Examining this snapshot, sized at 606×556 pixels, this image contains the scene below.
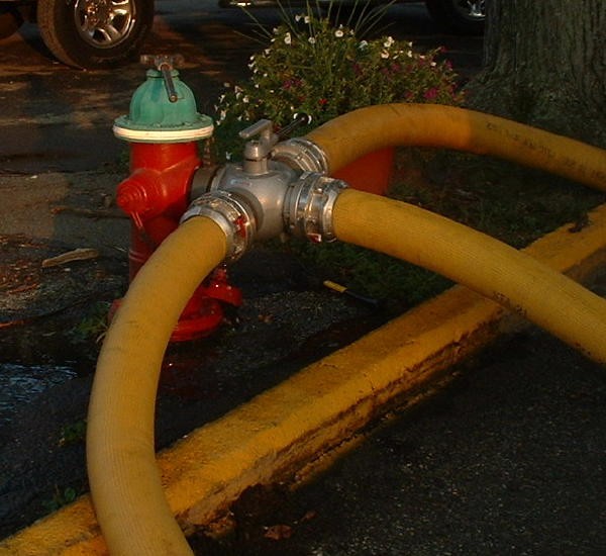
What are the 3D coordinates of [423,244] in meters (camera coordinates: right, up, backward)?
(0.32, 0.09, -2.96)

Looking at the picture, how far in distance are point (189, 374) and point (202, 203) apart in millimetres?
579

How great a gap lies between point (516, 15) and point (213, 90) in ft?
10.4

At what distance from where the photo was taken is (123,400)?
2.43 meters

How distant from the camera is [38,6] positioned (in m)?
8.23

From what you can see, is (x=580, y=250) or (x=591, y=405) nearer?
(x=591, y=405)

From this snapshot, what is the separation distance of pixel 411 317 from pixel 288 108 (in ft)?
5.95

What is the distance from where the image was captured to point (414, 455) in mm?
3021

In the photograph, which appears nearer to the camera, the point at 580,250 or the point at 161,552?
the point at 161,552

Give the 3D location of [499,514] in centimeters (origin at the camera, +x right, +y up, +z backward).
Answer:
(49, -59, -277)

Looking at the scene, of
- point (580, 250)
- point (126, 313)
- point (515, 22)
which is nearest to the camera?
point (126, 313)

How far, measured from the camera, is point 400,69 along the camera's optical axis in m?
5.11

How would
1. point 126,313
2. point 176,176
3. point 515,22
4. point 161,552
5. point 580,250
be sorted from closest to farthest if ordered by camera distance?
point 161,552 < point 126,313 < point 176,176 < point 580,250 < point 515,22

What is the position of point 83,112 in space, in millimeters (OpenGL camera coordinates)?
(-1419, 1066, -7195)

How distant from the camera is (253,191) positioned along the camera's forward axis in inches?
121

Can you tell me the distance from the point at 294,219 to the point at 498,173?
7.14 feet

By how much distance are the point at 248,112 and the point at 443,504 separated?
289 cm

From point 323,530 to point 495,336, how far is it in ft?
4.16

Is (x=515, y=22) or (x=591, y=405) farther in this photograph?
(x=515, y=22)

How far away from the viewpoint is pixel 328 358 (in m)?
3.22

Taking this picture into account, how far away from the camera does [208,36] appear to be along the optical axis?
10812 mm

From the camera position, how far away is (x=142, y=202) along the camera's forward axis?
10.3ft

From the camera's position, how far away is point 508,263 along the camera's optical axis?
2.92 metres
